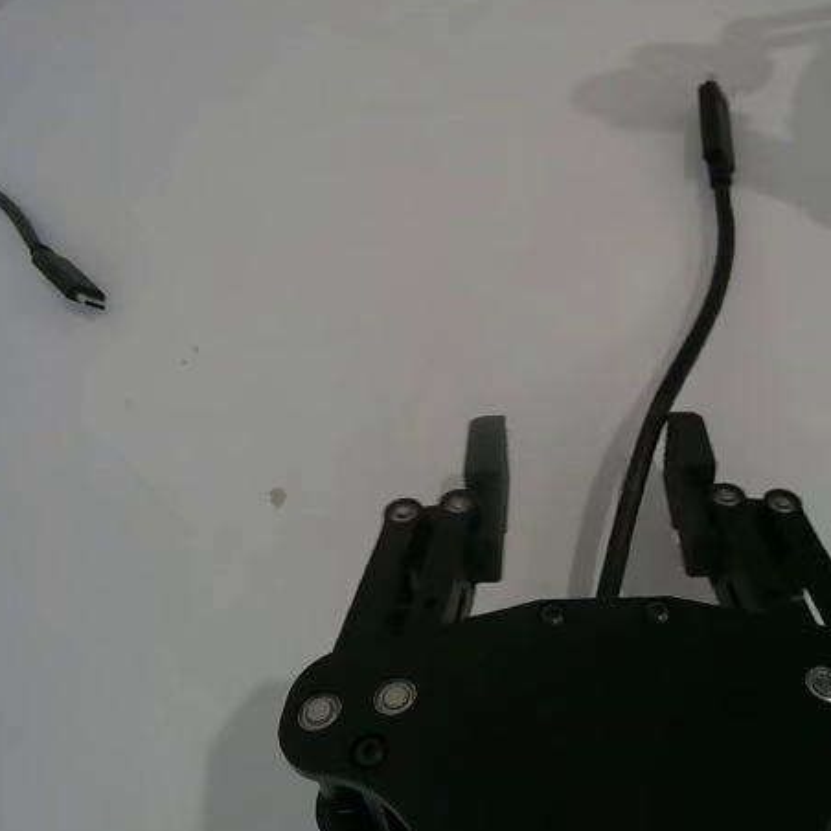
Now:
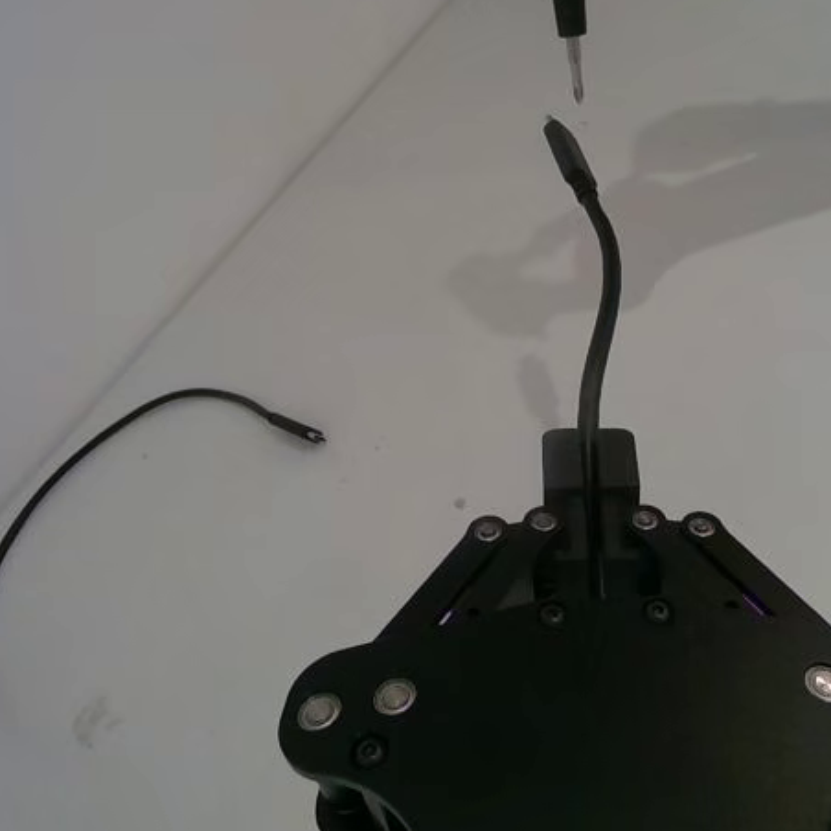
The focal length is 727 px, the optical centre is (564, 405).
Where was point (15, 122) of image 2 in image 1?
out of view
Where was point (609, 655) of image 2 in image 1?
on the gripper
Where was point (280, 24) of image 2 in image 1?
out of view
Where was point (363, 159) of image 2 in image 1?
out of view
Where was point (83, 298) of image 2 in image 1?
out of view
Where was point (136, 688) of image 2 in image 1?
out of view
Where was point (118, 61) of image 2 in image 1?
out of view
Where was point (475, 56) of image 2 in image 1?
out of view
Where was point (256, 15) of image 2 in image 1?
out of view
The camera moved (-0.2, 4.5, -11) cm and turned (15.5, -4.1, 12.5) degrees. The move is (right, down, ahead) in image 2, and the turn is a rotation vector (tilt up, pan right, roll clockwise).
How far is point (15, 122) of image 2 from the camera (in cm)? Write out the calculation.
Same point in image 1: out of view, so can't triangulate
Depth by eye ≈ 36.9 cm
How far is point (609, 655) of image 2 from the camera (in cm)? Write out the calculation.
Same point in image 1: it moves with the camera, so can't triangulate
Depth by eye ≈ 10.2 cm
